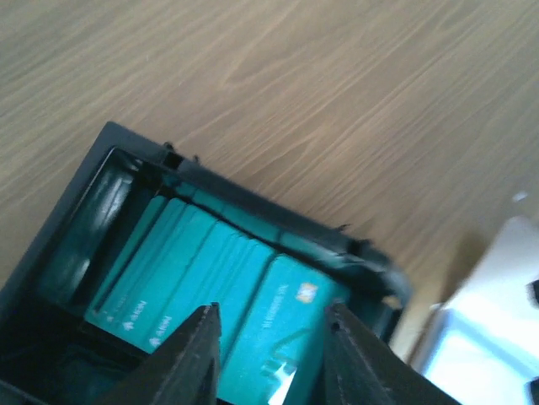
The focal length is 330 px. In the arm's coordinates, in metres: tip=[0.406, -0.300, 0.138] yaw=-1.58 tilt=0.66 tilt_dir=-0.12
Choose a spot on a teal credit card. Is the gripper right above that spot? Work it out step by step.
Teal credit card: pixel (278, 345)
Spot straight below the gripper: (256, 300)
Offset right in the image ≈ 0.013 m
Offset up in the image ≈ -0.027 m
Image right, in the arm's axes = (cos(yaw), sin(yaw)) = (cos(-1.58), sin(-1.58)) = (-0.009, -1.000)
Image up, in the arm's axes = (-sin(yaw), cos(yaw)) = (1.000, -0.009)
Move = offset right * image right + offset up * image up = 0.013 * (-0.009, -1.000) + (-0.027) * (1.000, -0.009) = (-0.027, -0.013) m
New position = tip + move = (0.406, -0.300) + (-0.027, -0.013) = (0.379, -0.313) m
Distance to move = sqrt((-0.027)^2 + (-0.013)^2) = 0.030 m
Lined up (within 0.02 m)? 0.030 >= 0.02, so no
